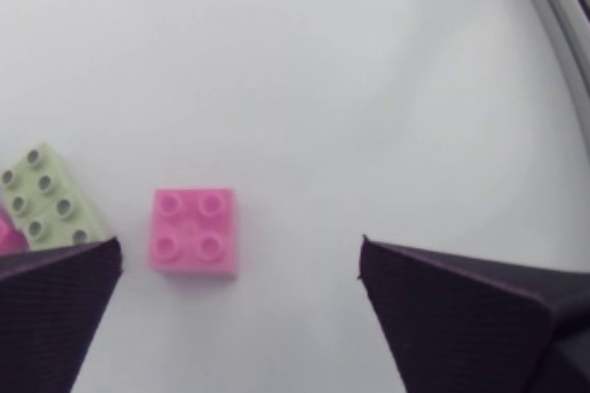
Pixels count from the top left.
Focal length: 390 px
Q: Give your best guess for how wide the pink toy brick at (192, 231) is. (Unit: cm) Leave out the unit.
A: 3
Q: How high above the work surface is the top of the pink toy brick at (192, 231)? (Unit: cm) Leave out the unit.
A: 2
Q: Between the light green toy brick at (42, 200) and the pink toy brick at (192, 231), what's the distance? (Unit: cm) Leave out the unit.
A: 7
